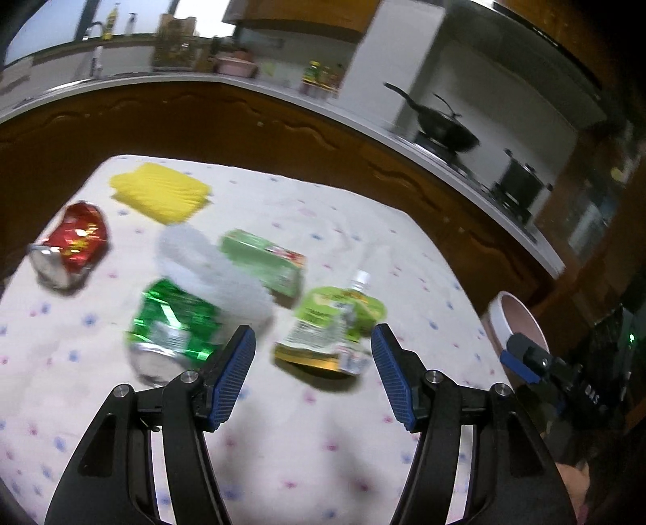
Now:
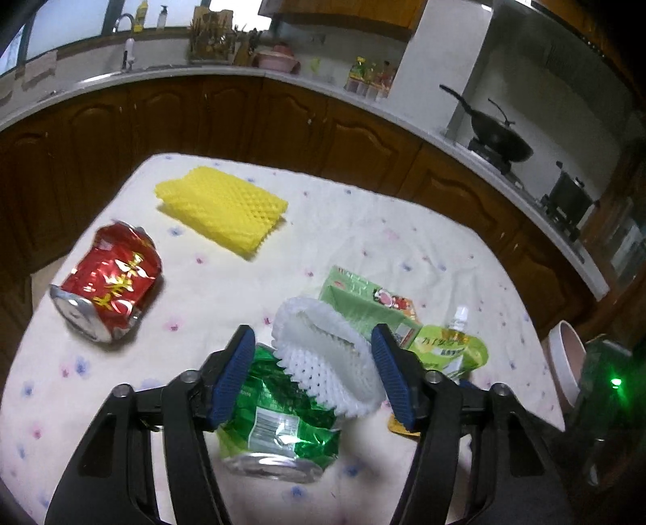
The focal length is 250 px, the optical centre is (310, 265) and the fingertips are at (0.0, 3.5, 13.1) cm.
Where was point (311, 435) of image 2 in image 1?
[197, 346]
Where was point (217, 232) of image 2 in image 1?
[153, 210]
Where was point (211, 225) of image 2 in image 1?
[148, 205]
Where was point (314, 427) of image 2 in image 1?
[200, 340]
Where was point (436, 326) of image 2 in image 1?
[338, 286]
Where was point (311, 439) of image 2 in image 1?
[196, 350]
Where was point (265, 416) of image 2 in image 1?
[160, 327]
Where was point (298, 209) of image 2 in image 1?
[223, 193]
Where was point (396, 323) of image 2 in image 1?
[280, 268]
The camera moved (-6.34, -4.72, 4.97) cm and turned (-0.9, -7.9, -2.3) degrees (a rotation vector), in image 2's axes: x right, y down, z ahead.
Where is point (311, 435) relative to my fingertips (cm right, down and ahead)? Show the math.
In image 1: (197, 346)
Lens distortion: too large to triangulate
Estimated depth ≈ 12.2 cm
Right of the camera ≈ 0.1 cm
Down from the camera ≈ 10.0 cm
Offset = (right, down, depth) - fingertips = (0.1, 10.0, 12.2) - (0.0, 3.5, 13.1) = (0.1, 6.5, -0.9) cm
Is that point where the fingertips would close? no
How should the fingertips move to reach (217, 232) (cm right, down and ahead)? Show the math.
In image 1: (153, 210)
Lens distortion: too large to triangulate
Estimated depth ≈ 23.6 cm
Right of the camera ≈ -9.3 cm
Down from the camera ≈ -3.4 cm
Offset = (right, down, depth) - fingertips = (-9.3, -3.4, 23.6) - (0.0, 3.5, 13.1) = (-9.3, -6.9, 10.5) cm
Is that point where the fingertips would close? no
